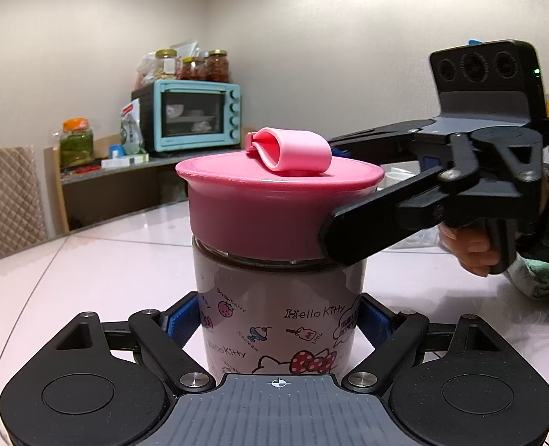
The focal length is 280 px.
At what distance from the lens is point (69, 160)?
33.05 inches

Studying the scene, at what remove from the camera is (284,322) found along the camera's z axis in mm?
97

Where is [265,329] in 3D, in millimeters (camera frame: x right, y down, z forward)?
(-3, 38, 98)

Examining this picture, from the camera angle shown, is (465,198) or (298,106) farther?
(298,106)

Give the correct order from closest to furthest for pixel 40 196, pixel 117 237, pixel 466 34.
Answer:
pixel 117 237 → pixel 466 34 → pixel 40 196

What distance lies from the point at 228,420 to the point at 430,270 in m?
0.333

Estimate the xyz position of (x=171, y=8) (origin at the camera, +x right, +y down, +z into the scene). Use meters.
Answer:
(-0.533, -1.103, 1.083)

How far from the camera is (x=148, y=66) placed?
970 millimetres

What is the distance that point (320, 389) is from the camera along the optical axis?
5.6 centimetres

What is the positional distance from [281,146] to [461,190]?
0.062 meters

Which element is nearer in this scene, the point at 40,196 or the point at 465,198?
the point at 465,198

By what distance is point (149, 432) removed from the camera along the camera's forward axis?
42mm

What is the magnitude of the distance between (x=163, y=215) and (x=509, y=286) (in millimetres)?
561

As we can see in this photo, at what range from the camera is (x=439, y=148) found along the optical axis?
0.437ft

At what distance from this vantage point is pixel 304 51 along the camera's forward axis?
991mm

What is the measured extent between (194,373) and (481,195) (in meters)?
0.102

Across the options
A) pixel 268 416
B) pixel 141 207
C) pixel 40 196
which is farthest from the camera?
pixel 141 207

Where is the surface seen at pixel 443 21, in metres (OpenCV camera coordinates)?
(0.556, -0.675, 0.641)

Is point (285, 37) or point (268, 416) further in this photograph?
point (285, 37)

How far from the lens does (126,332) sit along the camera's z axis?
0.278ft

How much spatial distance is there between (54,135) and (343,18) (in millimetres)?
1198

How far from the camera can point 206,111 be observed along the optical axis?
115.1 centimetres

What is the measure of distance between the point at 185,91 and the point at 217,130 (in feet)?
0.818
